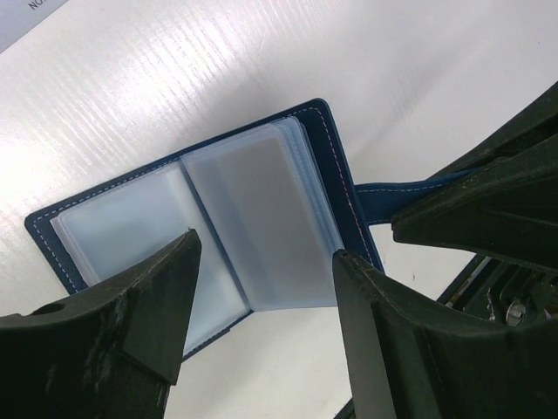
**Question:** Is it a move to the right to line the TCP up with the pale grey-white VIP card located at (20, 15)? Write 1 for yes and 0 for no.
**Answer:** 0

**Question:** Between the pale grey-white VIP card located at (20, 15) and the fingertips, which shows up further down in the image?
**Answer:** the fingertips

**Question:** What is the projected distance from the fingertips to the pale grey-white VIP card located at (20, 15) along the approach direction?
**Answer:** 7 cm

